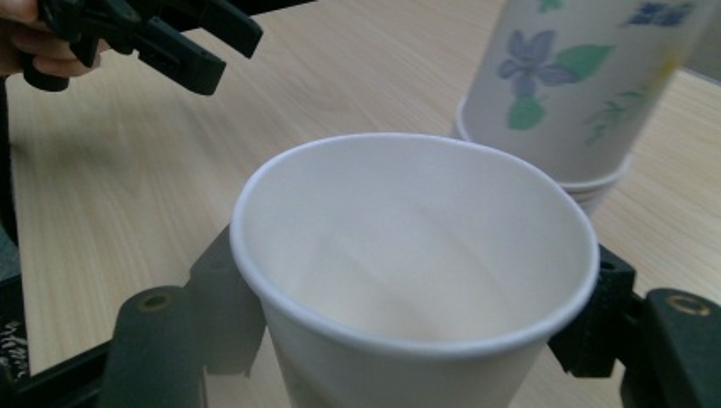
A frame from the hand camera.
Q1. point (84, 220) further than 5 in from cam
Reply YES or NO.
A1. YES.

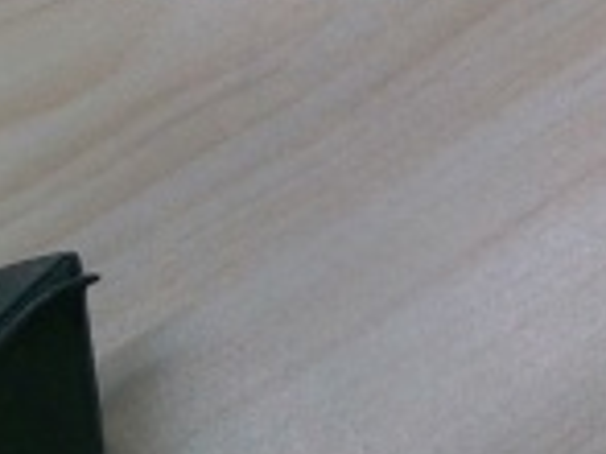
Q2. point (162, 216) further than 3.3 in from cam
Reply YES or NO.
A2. YES.

